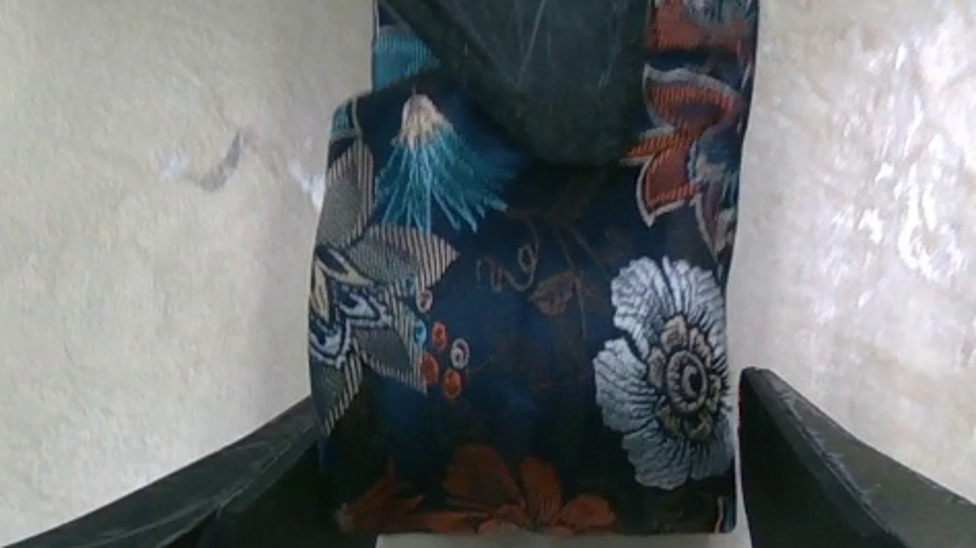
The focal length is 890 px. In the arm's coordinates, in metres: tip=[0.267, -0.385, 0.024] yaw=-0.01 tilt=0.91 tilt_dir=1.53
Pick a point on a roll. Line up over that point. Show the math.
Roll: at (528, 340)
Where the gripper would land: (564, 387)
Gap right in the image ≈ -0.004 m
Gap up in the image ≈ 0.009 m
Image right, in the arm's axes = (cos(yaw), sin(yaw)) = (cos(-0.01), sin(-0.01)) = (1.000, -0.010)
Image up, in the arm's axes = (-sin(yaw), cos(yaw)) = (0.010, 1.000)
Move = gap right · image right + gap up · image up = -0.004 · (1.000, -0.010) + 0.009 · (0.010, 1.000) = (-0.004, 0.009) m
New position = tip + move = (0.267, -0.385) + (-0.004, 0.009) = (0.263, -0.376) m
Distance to move = √((-0.004)² + 0.009²) = 0.010 m
Lined up to begin with (within 0.02 m)? 0.010 < 0.02, so yes
